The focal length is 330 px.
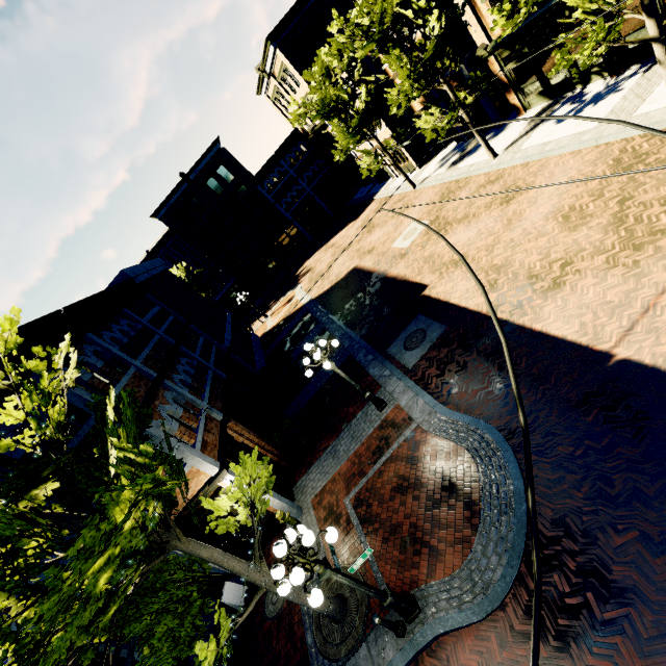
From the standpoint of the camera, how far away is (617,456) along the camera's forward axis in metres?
6.18

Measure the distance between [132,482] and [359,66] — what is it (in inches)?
1020

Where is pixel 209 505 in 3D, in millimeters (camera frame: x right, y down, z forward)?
(-3194, 4461, 8625)

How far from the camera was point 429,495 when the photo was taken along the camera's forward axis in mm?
8328

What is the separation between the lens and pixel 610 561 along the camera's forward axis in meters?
5.40

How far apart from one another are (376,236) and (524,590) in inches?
863

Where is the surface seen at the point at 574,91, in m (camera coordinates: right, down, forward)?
(11.40, -11.40, 15.70)

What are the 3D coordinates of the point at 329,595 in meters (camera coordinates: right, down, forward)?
(-0.09, 6.75, 8.55)

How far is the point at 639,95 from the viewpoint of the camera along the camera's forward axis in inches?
476

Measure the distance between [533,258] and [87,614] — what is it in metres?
13.5

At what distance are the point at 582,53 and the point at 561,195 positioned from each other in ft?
13.7

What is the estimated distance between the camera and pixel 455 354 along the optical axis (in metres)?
10.9

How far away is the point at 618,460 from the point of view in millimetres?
6133

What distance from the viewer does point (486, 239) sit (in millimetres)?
13727

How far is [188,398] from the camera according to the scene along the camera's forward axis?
12.1 m

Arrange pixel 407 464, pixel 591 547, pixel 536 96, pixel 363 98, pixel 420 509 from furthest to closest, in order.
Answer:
pixel 363 98 > pixel 536 96 > pixel 407 464 > pixel 420 509 > pixel 591 547

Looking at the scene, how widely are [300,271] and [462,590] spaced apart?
3246 centimetres

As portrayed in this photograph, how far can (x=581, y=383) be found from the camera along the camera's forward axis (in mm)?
7453

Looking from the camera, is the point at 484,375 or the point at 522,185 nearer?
the point at 484,375

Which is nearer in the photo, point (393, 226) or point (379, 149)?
point (393, 226)

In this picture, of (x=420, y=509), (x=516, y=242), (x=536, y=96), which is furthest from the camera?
(x=536, y=96)

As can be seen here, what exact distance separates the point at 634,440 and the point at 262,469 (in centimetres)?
784

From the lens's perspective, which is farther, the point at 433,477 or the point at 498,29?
the point at 498,29
